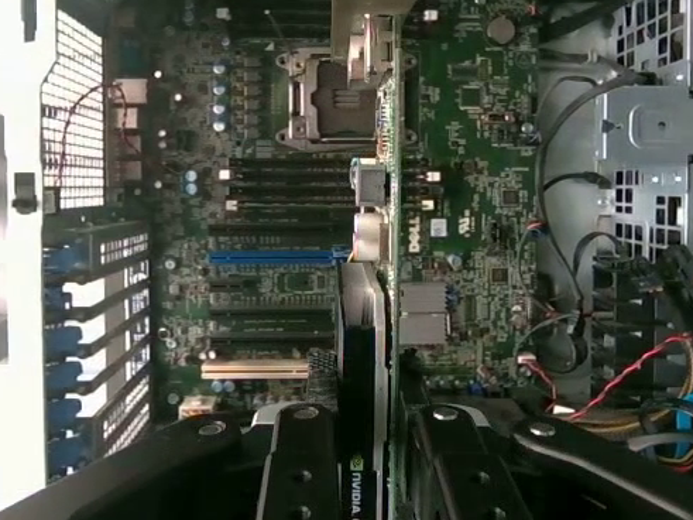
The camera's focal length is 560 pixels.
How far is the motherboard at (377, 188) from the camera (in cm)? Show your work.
Real span: about 29.5 cm
Edges: (127, 202), (531, 181)
Span in pixels = sqrt((531 - 127)^2 + (202 - 181)^2) = 405 px
Distance = focal length * real span / span in pixels = 560 * 29.5 / 405 = 40.8 cm
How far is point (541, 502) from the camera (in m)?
0.093
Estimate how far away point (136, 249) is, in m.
0.373
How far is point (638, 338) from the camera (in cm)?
34.3
